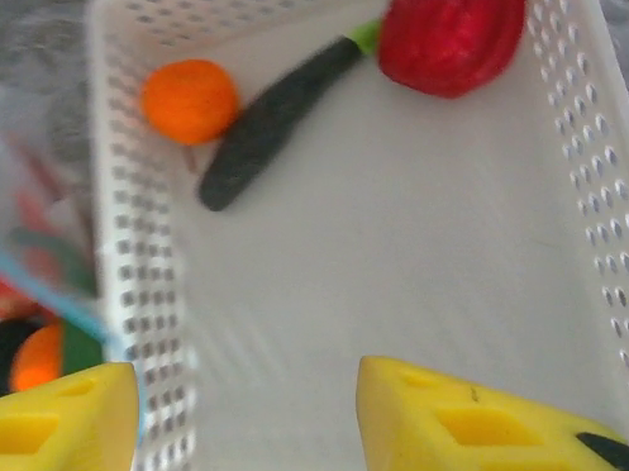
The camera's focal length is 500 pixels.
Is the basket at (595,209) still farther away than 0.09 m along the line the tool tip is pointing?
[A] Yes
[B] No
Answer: A
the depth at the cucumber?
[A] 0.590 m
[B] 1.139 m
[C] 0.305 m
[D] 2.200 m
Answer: C
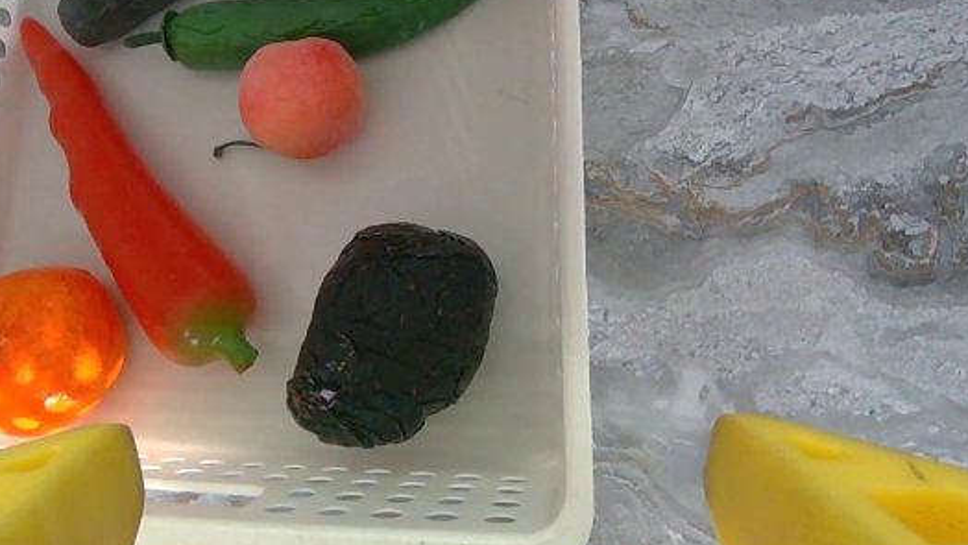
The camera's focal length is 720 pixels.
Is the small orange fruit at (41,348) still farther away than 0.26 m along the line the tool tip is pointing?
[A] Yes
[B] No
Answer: B
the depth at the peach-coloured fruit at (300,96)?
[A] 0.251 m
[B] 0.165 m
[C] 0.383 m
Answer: A
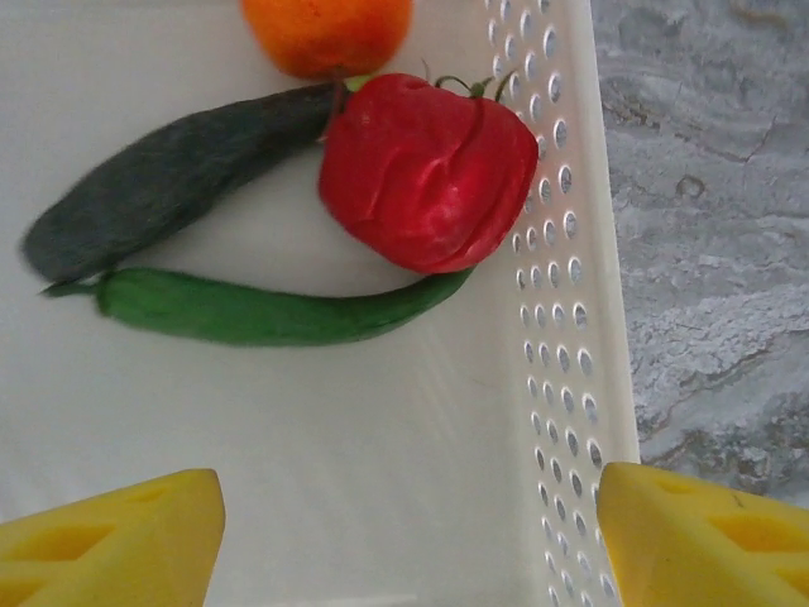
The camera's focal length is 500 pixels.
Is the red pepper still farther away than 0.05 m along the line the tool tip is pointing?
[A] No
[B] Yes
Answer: B
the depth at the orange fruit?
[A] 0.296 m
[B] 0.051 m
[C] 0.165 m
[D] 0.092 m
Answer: C
